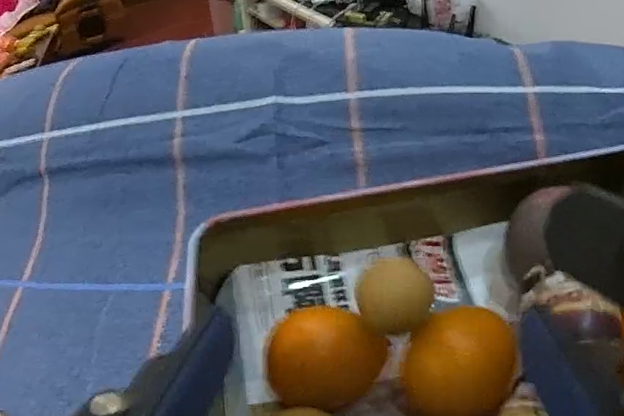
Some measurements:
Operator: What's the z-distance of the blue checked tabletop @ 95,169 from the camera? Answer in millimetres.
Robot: around 205 millimetres
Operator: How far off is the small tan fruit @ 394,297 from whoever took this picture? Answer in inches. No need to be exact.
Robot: around 5 inches
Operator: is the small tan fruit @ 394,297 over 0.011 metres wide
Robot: yes
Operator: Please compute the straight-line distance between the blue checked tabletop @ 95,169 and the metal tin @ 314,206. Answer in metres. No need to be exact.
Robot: around 0.14 metres
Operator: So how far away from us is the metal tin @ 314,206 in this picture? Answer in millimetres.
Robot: around 155 millimetres
